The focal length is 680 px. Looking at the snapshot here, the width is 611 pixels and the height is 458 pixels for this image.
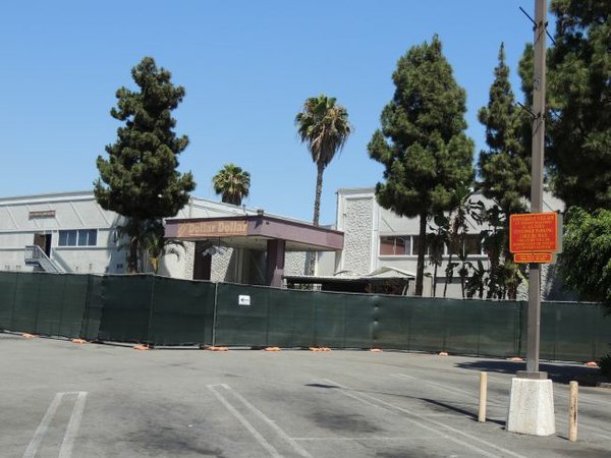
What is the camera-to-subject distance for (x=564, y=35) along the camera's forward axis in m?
21.2

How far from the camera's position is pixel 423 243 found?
30938 millimetres

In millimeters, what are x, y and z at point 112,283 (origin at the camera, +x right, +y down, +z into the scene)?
(-6098, 1722, 21609)

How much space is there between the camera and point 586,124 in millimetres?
19922

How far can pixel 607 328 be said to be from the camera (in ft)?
76.9

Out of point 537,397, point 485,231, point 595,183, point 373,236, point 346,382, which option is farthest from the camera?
point 373,236

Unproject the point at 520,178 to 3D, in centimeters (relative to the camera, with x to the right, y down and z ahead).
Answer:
(967, -226, 3072)

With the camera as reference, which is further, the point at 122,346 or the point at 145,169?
the point at 145,169

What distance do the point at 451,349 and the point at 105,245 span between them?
24.1 m

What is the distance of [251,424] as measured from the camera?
955cm

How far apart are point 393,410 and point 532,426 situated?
2.47 metres

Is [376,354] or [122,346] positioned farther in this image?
[376,354]

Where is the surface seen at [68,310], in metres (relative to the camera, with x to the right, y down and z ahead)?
(-7.96, 2.76, 22.98)

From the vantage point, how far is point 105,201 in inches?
1400

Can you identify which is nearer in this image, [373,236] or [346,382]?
[346,382]

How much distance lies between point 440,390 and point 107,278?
38.3 ft

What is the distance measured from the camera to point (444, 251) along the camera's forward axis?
37.8 metres

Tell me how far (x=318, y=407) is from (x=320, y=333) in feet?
46.5

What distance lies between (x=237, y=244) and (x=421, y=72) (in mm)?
14252

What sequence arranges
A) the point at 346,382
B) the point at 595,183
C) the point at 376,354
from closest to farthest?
the point at 346,382 < the point at 595,183 < the point at 376,354

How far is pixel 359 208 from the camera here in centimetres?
4097

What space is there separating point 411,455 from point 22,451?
436 cm

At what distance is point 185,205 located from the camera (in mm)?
38500
